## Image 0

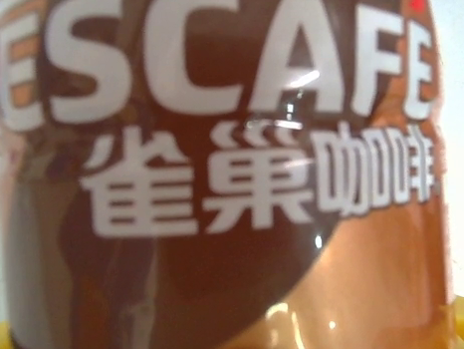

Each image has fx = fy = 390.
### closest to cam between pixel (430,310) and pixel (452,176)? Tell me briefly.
Going with pixel (430,310).

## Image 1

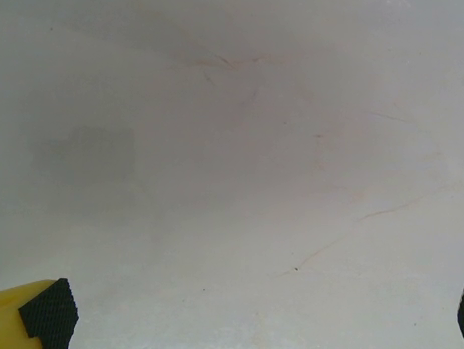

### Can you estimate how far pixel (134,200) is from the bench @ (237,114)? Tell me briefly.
Approximately 2.0 in.

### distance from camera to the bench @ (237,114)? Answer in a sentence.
It's about 6.1 in away.

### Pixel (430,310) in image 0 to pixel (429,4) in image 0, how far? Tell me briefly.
Just about 11.3 in.

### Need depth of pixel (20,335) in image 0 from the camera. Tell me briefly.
Maybe 2.7 in.

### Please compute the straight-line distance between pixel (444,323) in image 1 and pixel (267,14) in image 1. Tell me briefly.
Roughly 6.9 in.

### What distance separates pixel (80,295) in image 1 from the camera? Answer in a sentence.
The depth is 5.5 in.

